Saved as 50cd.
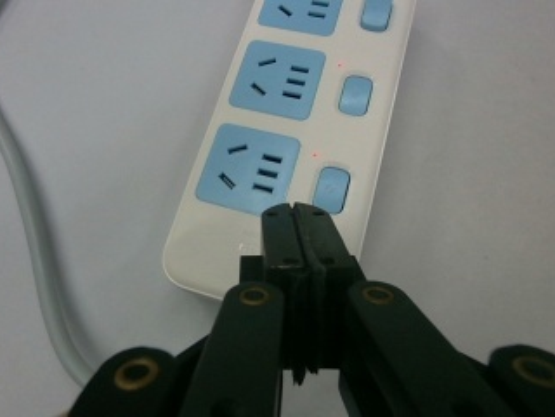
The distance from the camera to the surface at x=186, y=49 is 20.0 centimetres.
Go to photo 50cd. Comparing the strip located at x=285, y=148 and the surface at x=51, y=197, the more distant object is the surface at x=51, y=197.
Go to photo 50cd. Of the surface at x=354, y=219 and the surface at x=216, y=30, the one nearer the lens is the surface at x=354, y=219.
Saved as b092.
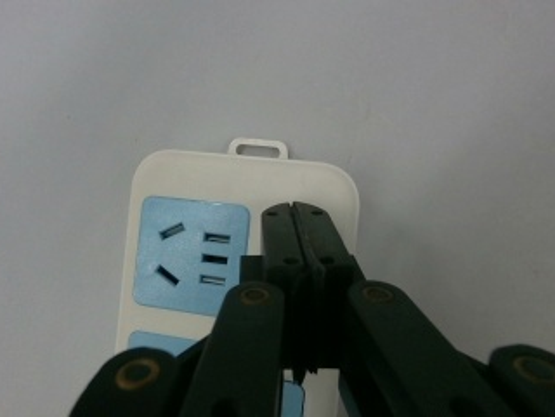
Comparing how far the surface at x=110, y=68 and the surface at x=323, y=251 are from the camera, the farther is the surface at x=110, y=68.
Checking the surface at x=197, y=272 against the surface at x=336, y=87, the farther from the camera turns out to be the surface at x=336, y=87.
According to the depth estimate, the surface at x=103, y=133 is 14.9 centimetres from the camera.
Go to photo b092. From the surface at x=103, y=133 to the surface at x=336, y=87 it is 9.4 centimetres.
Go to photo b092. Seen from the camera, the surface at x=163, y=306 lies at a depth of 11.5 centimetres.
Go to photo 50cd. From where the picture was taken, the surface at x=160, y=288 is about 16.3 centimetres away.
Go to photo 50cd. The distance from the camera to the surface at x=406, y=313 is 6.8 centimetres.
